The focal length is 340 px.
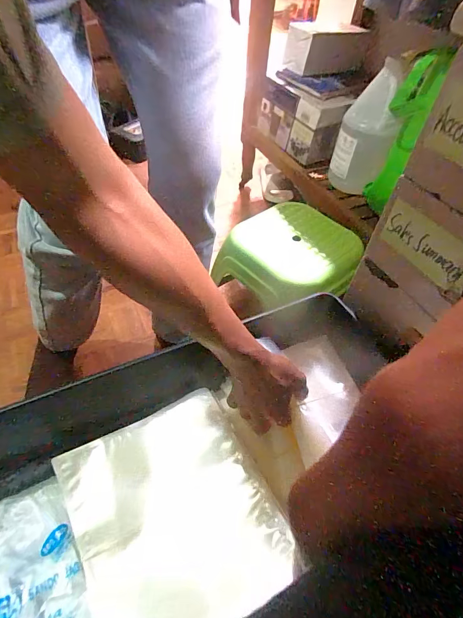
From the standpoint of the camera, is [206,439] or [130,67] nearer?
[130,67]

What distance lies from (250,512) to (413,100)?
81.4 centimetres

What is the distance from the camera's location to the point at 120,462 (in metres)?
0.490

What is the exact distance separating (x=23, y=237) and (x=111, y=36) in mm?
267

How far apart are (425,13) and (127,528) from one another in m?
1.250

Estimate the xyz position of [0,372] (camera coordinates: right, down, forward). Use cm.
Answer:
(-55.5, 15.5, 78.5)

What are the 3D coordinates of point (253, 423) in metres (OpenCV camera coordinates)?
(0.033, 0.170, 0.489)

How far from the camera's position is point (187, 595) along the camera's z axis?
395 millimetres

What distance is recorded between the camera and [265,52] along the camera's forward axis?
40.14 inches

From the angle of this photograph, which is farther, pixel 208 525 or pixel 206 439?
pixel 206 439

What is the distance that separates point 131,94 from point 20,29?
11.68 inches

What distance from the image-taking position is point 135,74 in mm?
431

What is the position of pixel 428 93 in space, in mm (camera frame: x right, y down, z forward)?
(378, -411, 687)

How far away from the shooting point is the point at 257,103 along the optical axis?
3.621ft

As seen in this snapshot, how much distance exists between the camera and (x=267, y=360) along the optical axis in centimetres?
40.3

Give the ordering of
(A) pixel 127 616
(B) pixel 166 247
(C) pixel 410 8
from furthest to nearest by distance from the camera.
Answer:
(C) pixel 410 8, (A) pixel 127 616, (B) pixel 166 247

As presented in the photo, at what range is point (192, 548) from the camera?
0.432m

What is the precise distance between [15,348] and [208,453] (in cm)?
61.2

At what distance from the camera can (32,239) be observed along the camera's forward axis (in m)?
0.453

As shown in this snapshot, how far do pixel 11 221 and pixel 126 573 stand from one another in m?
1.223

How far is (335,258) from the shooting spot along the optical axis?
2.276ft

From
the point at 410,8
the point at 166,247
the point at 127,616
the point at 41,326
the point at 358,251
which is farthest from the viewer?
the point at 410,8

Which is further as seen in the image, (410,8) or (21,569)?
(410,8)
